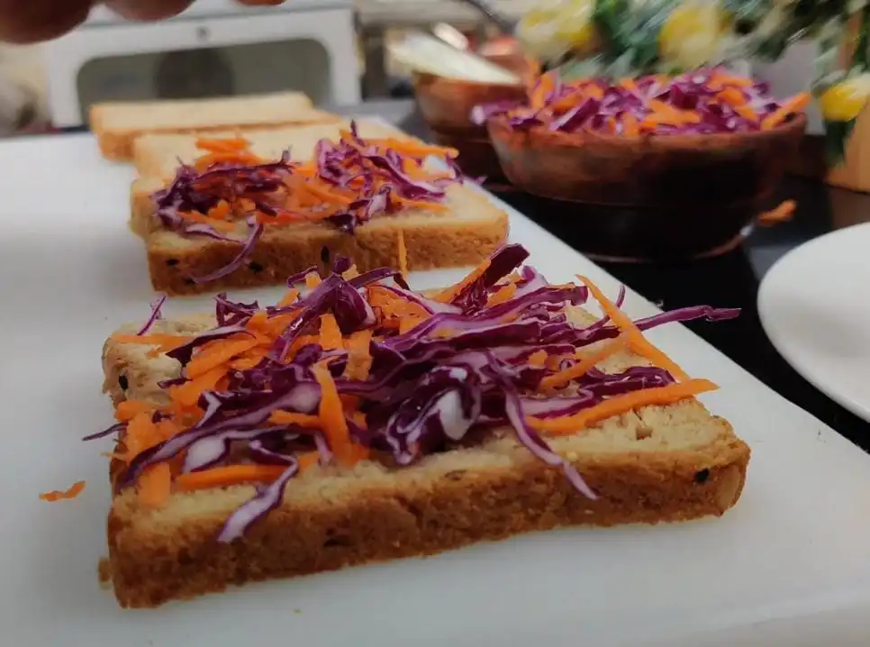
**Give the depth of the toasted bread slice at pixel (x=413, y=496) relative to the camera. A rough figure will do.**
25 centimeters.

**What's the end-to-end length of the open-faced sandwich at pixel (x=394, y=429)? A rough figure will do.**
11 centimeters.

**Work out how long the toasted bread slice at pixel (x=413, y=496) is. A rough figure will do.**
11 centimeters.

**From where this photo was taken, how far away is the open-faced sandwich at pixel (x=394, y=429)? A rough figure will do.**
25 centimeters.

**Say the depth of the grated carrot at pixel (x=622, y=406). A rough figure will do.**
26 centimeters.

